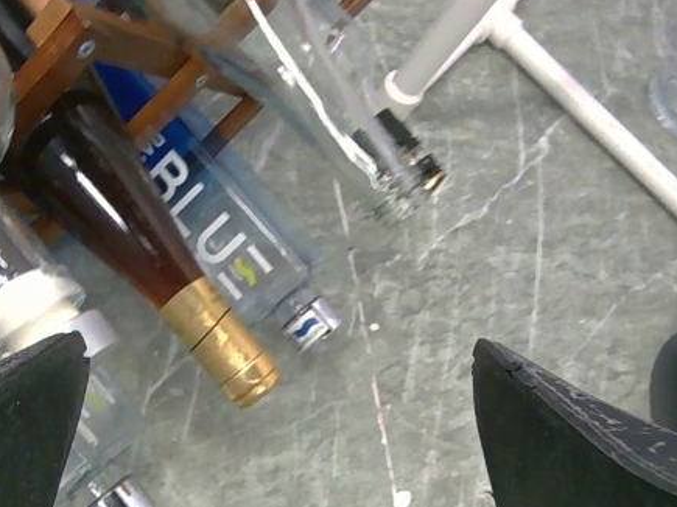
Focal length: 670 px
Looking through the camera, the point at column 406, row 100 is about 0.55 m away.
The point at column 399, row 240 and the point at column 147, row 262 sit about 0.28 m from each other.
The distance from the camera to the point at column 399, row 240 is 0.55 m.
The point at column 147, row 262 sits 0.31 m from the camera.
The distance separating the point at column 406, row 100 and the point at column 316, row 50 is roughly 0.26 m.
